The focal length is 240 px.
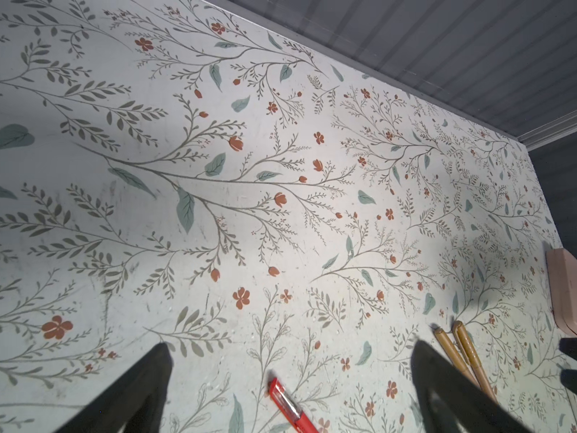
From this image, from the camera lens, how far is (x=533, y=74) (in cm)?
50.1

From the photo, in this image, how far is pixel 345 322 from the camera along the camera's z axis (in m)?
0.26

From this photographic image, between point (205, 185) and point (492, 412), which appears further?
point (205, 185)

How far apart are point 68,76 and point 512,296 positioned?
67.4 cm

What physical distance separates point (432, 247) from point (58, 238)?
43.1 cm

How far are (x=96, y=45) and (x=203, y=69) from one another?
95 mm

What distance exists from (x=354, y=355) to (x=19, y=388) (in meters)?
0.26

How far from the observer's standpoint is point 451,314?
1.126ft

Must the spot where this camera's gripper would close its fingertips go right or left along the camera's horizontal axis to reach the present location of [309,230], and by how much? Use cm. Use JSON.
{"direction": "right", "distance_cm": 2.4}

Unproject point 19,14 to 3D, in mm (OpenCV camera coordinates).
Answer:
(-224, -157, 202)

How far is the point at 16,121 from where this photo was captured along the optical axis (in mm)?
182

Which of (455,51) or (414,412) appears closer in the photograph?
(414,412)

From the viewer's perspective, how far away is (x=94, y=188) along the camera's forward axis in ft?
0.63

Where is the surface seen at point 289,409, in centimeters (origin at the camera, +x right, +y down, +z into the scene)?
(0.0, 15.4, 20.7)

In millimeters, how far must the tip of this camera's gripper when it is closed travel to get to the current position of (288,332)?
146

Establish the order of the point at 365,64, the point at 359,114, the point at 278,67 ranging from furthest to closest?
1. the point at 365,64
2. the point at 359,114
3. the point at 278,67

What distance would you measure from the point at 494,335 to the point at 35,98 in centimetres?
60.9

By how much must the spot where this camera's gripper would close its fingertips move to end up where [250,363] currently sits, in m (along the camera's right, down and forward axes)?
(-0.033, 0.069, 0.114)

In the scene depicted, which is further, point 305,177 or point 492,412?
point 305,177

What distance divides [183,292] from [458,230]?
43.1 cm

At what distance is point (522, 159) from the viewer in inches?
24.89

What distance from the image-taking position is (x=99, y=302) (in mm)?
175

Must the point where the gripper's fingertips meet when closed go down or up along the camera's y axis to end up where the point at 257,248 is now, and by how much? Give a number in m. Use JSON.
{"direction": "up", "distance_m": 0.021}

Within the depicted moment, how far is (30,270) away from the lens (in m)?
0.16

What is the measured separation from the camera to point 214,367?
19.6cm

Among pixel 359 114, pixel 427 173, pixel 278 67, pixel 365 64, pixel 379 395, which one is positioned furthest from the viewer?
pixel 365 64

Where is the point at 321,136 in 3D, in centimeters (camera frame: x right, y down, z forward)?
(4.4, -9.9, 32.4)
